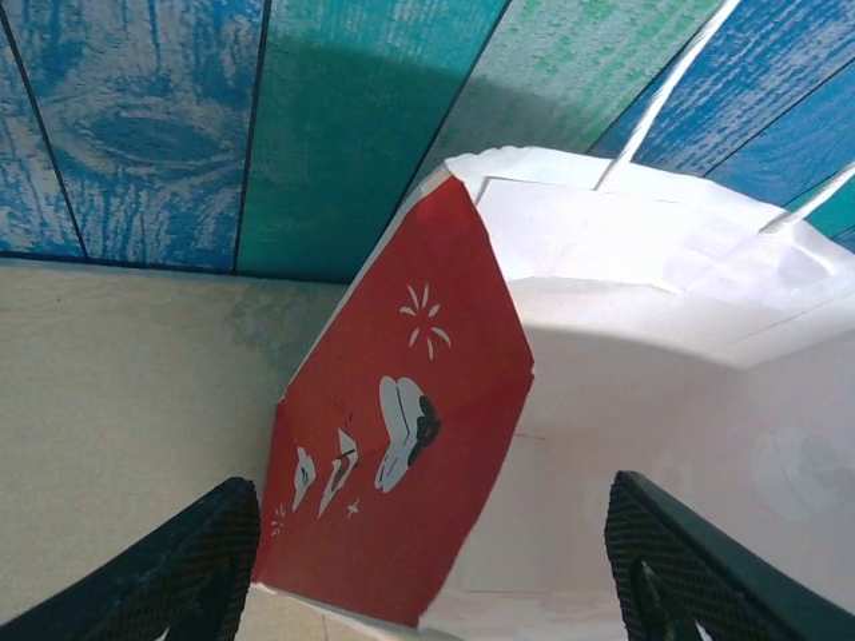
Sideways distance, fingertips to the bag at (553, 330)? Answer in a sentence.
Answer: The lateral shift required before the jaws line up with the bag at (553, 330) is 5.9 centimetres to the right.
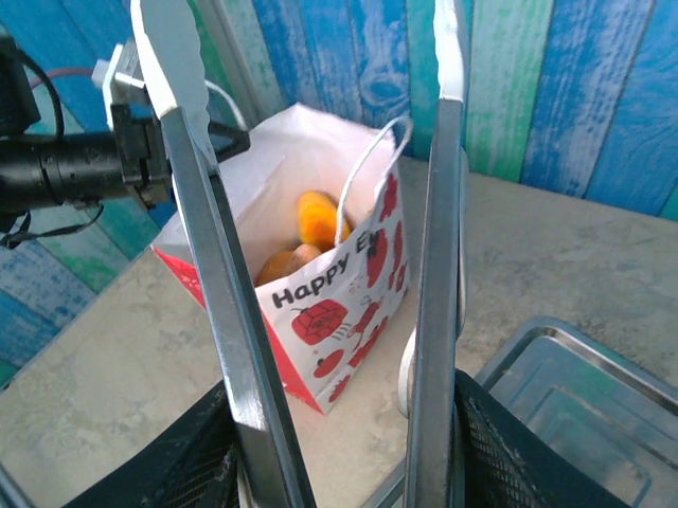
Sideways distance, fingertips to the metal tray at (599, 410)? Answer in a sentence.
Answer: The lateral shift required before the jaws line up with the metal tray at (599, 410) is 26.6 centimetres to the right.
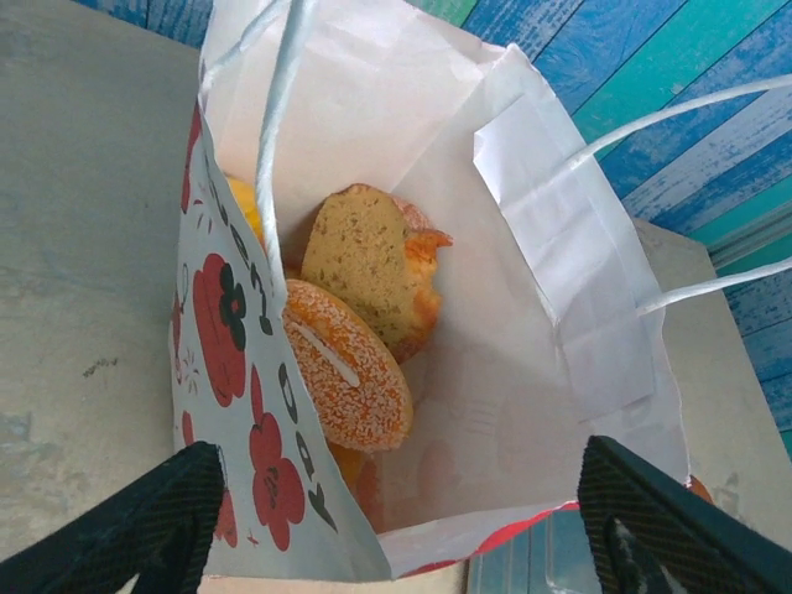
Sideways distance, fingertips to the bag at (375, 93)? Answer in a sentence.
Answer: The lateral shift required before the jaws line up with the bag at (375, 93) is 1.2 centimetres to the left.
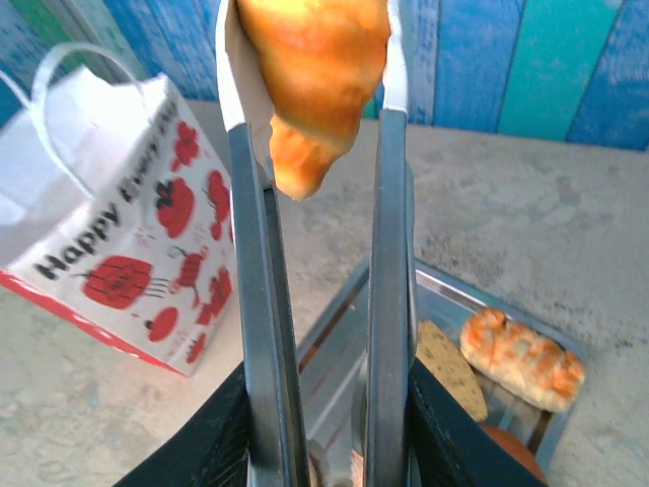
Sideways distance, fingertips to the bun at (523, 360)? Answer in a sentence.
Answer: The lateral shift required before the jaws line up with the bun at (523, 360) is 17.9 centimetres to the right.
